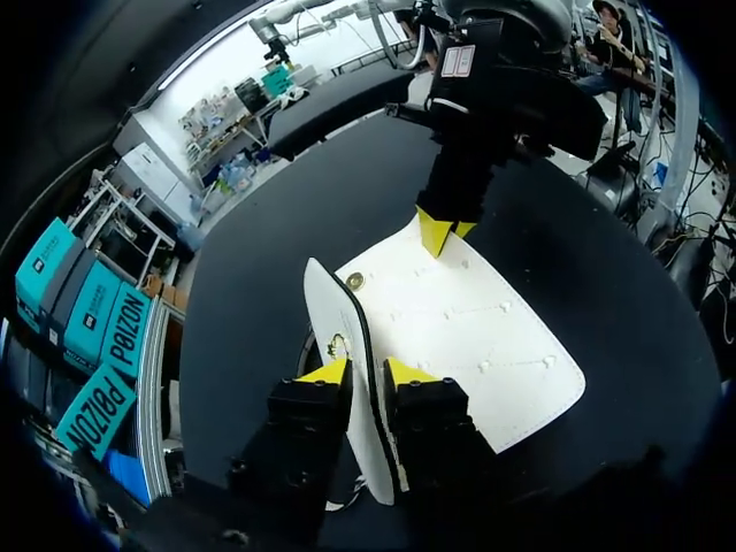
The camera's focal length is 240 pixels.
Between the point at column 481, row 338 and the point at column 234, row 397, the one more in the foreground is the point at column 481, row 338.
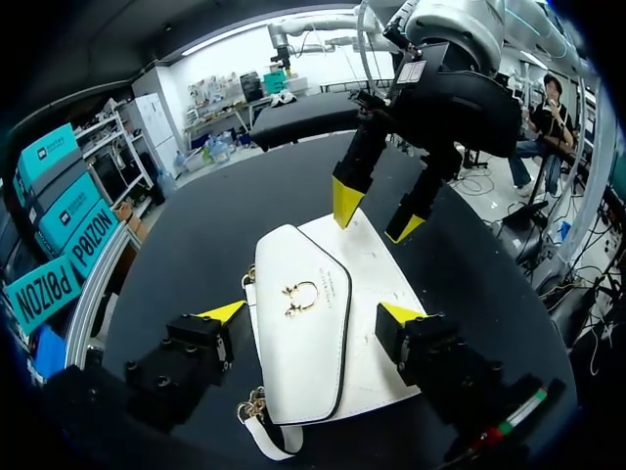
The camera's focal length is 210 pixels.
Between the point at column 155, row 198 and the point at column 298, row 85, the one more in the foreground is the point at column 155, row 198.
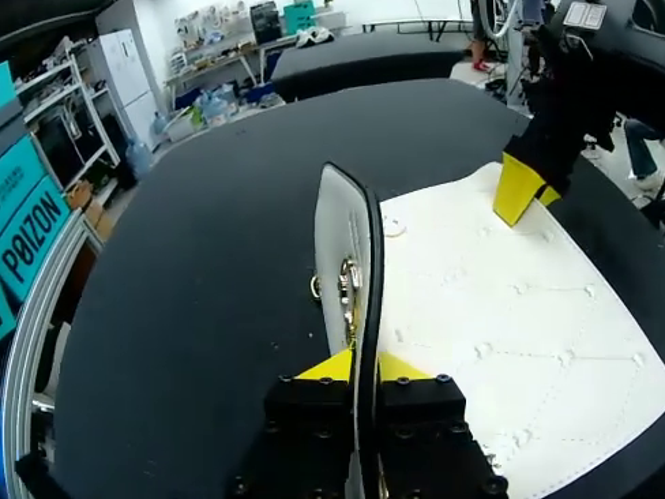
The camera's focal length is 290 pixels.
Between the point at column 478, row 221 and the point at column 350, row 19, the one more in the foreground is the point at column 478, row 221.
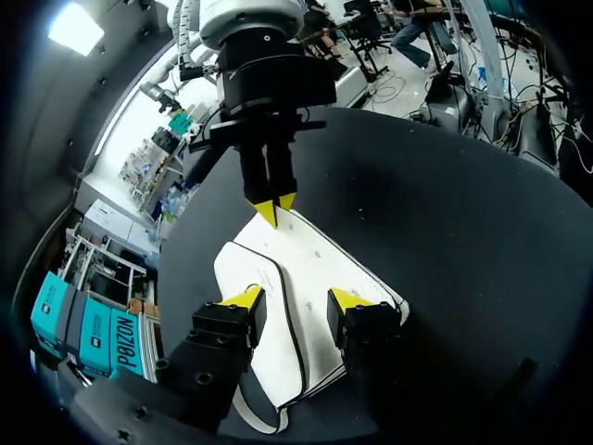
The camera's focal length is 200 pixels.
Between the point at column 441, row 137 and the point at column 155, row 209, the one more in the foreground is the point at column 441, row 137.
